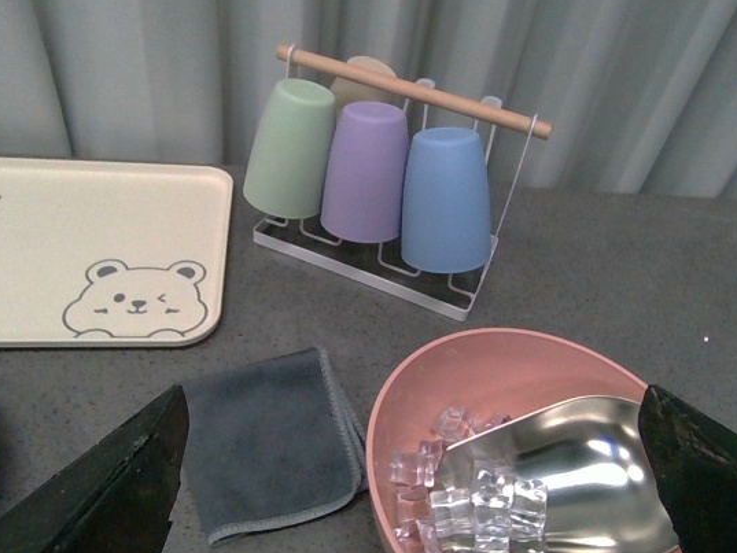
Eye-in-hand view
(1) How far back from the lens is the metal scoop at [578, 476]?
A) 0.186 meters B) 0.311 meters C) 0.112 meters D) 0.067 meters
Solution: B)
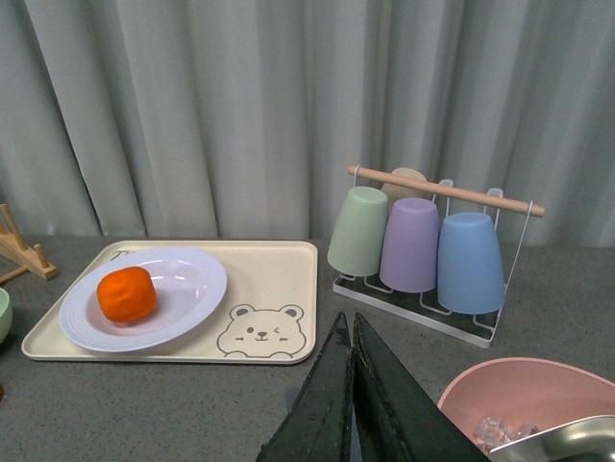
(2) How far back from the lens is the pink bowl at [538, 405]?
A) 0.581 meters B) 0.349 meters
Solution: B)
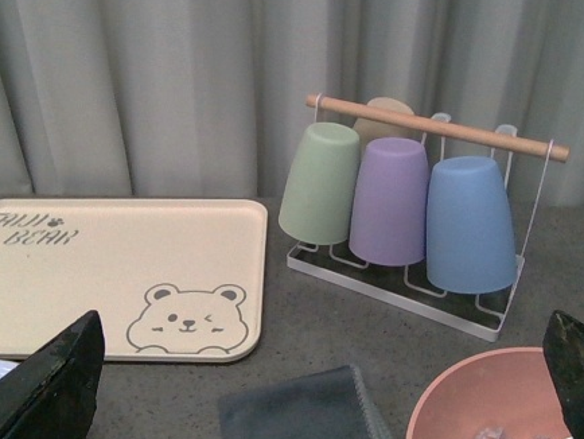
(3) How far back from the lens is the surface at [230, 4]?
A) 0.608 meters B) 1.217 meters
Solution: A)
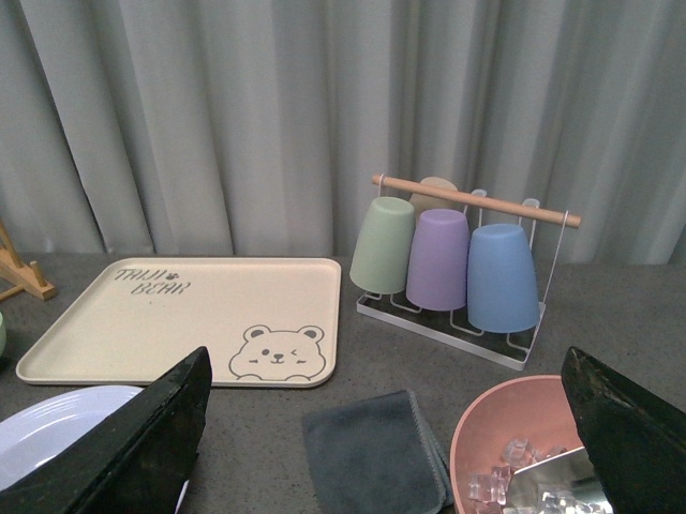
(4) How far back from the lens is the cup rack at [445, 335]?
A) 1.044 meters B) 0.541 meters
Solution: B)
